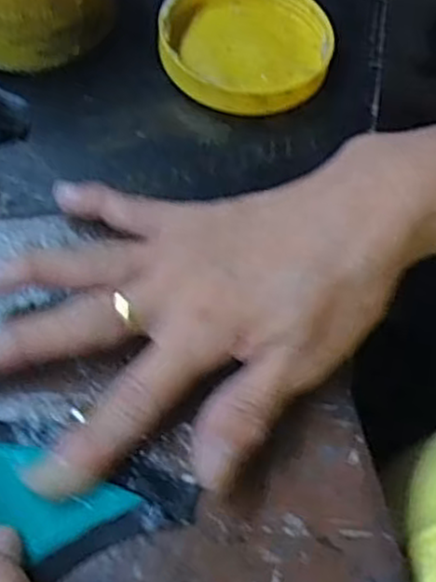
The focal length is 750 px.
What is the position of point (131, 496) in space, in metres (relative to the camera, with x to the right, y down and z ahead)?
(-0.032, 0.075, 0.280)

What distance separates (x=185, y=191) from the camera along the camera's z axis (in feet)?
1.234

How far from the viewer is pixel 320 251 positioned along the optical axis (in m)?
0.274

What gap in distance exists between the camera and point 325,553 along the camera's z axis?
27.3 cm

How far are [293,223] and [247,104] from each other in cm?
12.3

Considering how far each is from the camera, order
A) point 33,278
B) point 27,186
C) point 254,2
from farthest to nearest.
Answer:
point 254,2 > point 27,186 > point 33,278

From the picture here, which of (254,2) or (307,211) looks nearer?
(307,211)

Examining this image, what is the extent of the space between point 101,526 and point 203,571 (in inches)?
1.57

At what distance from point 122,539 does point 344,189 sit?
0.152 meters

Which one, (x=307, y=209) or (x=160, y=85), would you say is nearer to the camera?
(x=307, y=209)

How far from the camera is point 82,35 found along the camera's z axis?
1.282 ft

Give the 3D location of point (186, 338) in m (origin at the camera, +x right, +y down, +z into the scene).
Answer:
(-0.012, 0.017, 0.278)

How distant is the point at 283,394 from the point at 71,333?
0.084m

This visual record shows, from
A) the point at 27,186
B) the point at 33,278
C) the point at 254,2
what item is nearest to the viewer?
the point at 33,278

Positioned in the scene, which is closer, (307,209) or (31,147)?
(307,209)

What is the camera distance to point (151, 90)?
15.95 inches

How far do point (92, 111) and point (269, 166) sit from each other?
0.101m

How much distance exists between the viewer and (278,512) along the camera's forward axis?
0.280 metres

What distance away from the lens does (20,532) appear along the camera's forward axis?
270 millimetres

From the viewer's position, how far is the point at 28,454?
286mm

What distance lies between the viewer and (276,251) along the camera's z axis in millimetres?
278

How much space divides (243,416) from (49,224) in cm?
13.6

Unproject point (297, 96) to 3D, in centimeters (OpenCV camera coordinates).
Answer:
(4.2, -10.2, 38.5)
